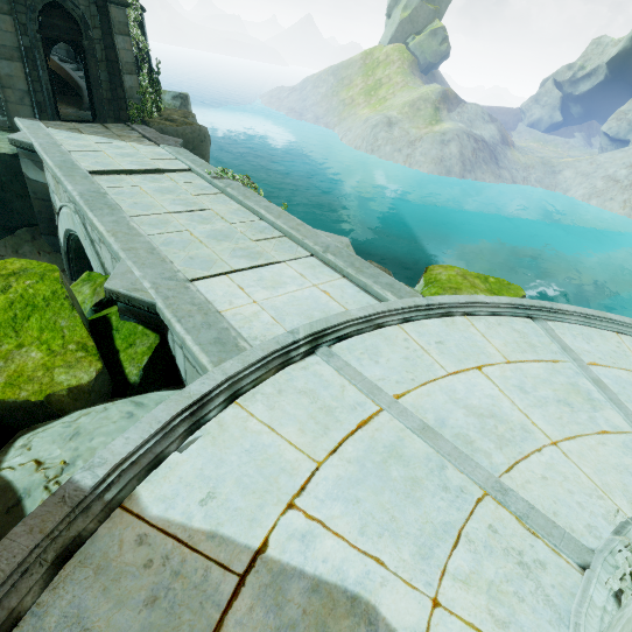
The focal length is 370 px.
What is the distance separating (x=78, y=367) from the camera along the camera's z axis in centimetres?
525

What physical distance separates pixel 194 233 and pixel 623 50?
255 ft

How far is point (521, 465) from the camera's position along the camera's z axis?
4201 mm

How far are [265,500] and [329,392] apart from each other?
1.60m

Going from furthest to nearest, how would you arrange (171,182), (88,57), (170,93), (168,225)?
(170,93)
(88,57)
(171,182)
(168,225)

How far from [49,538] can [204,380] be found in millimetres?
1886

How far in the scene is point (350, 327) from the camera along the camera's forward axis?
19.2ft

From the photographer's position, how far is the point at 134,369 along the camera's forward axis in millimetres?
5739

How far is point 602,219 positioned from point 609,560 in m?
48.5

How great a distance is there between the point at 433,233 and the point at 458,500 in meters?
37.4

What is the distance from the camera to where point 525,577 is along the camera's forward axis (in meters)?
3.21

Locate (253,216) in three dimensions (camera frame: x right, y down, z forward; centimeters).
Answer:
(-154, -250, 943)

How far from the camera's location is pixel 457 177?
41.8 meters

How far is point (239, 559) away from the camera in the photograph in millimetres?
3079

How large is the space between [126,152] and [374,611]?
1342 cm

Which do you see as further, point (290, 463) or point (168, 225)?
point (168, 225)

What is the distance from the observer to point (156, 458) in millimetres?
3664

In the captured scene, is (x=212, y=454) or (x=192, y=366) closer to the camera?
(x=212, y=454)

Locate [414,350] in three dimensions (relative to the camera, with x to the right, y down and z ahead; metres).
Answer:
(1.54, 0.53, 5.73)

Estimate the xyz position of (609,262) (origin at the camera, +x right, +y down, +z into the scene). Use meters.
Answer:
(28.49, -5.16, 34.95)

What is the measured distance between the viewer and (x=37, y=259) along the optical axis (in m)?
13.3

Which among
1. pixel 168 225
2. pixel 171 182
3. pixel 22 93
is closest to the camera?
pixel 168 225

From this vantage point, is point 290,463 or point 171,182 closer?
point 290,463
